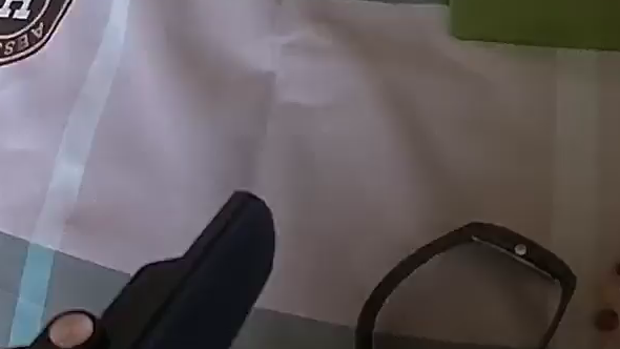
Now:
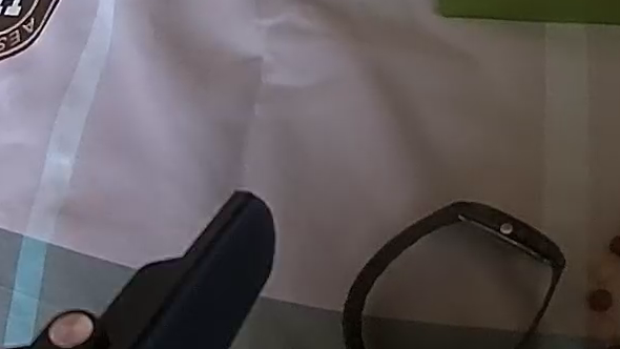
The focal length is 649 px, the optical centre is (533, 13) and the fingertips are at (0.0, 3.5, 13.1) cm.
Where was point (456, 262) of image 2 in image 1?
[467, 282]
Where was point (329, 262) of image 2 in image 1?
[341, 279]
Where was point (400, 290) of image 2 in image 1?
[412, 308]
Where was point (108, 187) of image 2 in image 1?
[117, 197]
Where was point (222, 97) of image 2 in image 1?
[234, 111]
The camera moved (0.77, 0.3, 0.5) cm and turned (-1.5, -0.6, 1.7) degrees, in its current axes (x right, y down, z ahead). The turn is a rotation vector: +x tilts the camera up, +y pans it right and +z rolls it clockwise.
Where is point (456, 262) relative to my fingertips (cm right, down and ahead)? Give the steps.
Same point in image 1: (467, 282)
Lens distortion: noticeable, but triangulation still works here
Corrected for the turn = (467, 282) rotated by (1.5, 0.6, -1.7) degrees = (482, 264)
Parallax in x = 482 − 456 = 26 px
Pixels from centre = 482 − 533 = -51 px
Depth = (focal length × move right − pixels from centre × move ahead) ÷ parallax = (649 × 0.77 − (-51) × 0.5) ÷ 26 = (499.73 − (-25.5)) ÷ 26 = 525.23 ÷ 26 = 20.2 cm
Right of the camera ≈ -2.6 cm
Down from the camera ≈ 8.2 cm
Offset = (right, down, depth) − fingertips = (-2.6, 8.2, 20.2) − (0.0, 3.5, 13.1) = (-2.6, 4.7, 7.1) cm
Between the fingers? no
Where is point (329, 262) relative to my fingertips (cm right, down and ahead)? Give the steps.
Same point in image 1: (341, 279)
Lens distortion: noticeable, but triangulation still works here
Corrected for the turn = (341, 279) rotated by (1.5, 0.6, -1.7) degrees = (358, 264)
Parallax in x = 358 − 329 = 29 px
Pixels from centre = 358 − 533 = -175 px
Depth = (focal length × move right − pixels from centre × move ahead) ÷ parallax = (649 × 0.77 − (-175) × 0.5) ÷ 29 = (499.73 − (-87.5)) ÷ 29 = 587.23 ÷ 29 = 20.2 cm
Right of the camera ≈ -7.0 cm
Down from the camera ≈ 8.6 cm
Offset = (right, down, depth) − fingertips = (-7.0, 8.6, 20.2) − (0.0, 3.5, 13.1) = (-7.0, 5.1, 7.1) cm
Between the fingers? no
